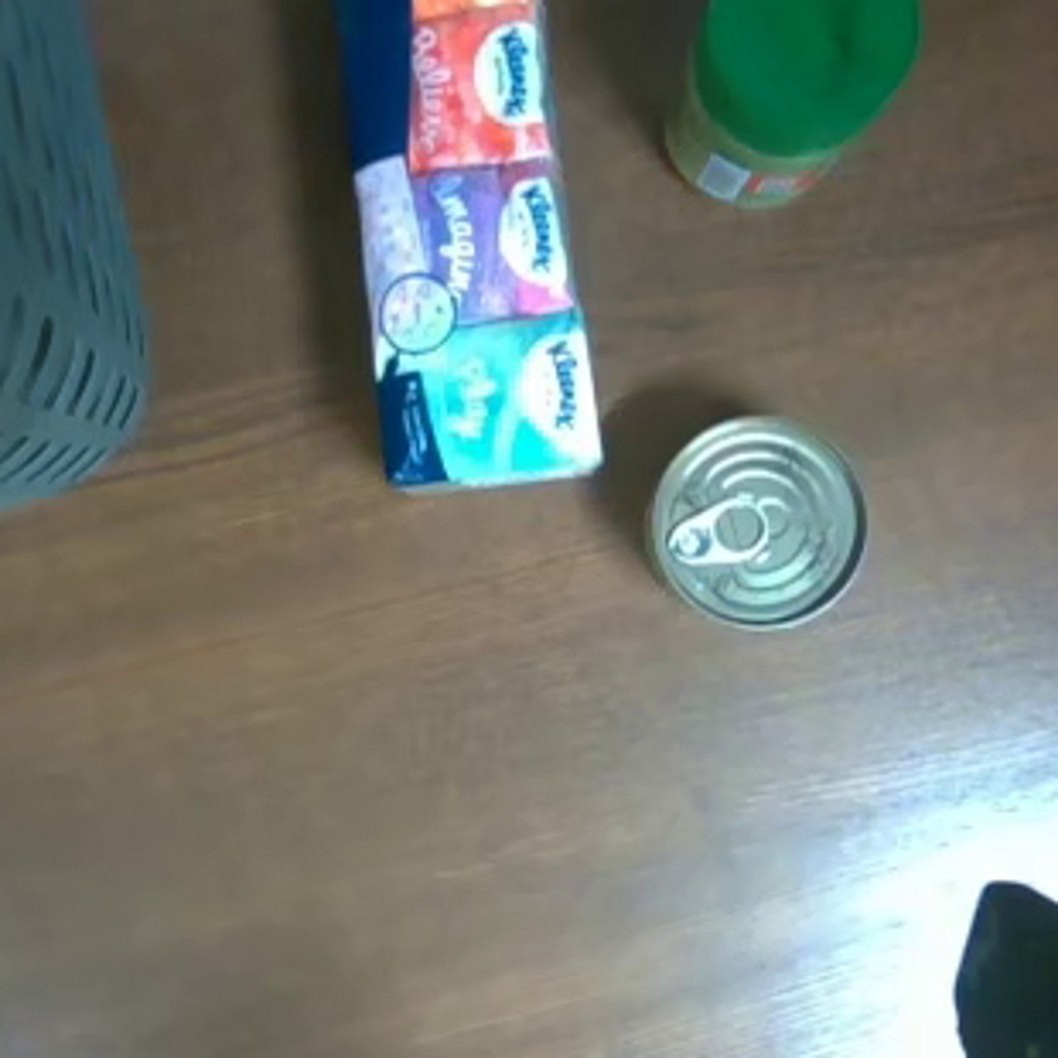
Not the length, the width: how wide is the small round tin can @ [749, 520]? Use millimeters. 75
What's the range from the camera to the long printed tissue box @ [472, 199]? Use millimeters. 378
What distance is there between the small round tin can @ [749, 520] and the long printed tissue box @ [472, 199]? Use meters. 0.149
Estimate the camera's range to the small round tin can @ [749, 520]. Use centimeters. 39.5
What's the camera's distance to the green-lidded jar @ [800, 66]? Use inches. 13.6
